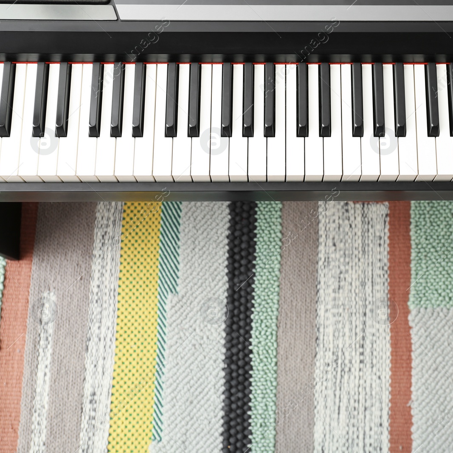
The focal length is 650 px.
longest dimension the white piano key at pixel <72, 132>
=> ~0.14 meters
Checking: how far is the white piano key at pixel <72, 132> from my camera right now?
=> ~0.80 meters
